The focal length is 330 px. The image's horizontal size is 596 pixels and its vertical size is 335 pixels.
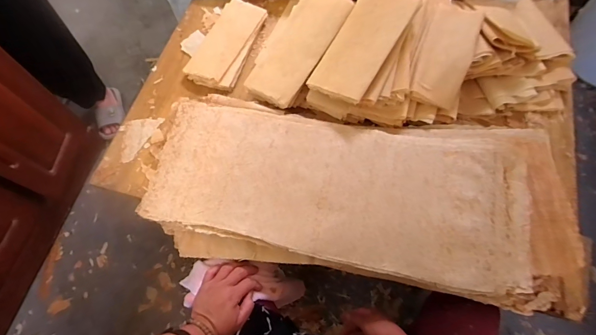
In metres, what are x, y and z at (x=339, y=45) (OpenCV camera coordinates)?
(0.087, -0.259, 0.731)

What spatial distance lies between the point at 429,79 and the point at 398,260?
0.38 m

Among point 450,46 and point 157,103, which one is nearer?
point 450,46

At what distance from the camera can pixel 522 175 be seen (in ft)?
2.07

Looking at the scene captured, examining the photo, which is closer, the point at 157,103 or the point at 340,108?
the point at 340,108

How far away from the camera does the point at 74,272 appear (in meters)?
1.09

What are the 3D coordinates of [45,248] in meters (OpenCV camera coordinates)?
(-0.898, 0.287, 1.120)

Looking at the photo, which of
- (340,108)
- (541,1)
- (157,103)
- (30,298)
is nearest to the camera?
(340,108)

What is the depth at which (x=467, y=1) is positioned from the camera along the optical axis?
879mm

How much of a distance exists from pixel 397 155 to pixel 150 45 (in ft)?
4.70

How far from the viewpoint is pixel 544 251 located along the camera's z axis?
587mm

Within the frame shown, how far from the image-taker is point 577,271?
0.58 m

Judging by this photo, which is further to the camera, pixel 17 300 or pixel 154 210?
pixel 17 300

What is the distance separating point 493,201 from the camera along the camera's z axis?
61.1cm

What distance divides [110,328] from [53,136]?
2.159 feet

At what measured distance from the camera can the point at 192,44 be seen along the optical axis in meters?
0.90

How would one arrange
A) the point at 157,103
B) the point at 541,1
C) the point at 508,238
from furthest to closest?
the point at 541,1, the point at 157,103, the point at 508,238

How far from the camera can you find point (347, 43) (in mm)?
730

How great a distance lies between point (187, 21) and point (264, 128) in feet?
1.53

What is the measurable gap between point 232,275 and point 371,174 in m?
0.32

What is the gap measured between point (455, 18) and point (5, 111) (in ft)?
3.90

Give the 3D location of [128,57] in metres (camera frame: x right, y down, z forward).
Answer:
(-0.828, -0.532, 1.597)

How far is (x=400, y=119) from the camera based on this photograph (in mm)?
717
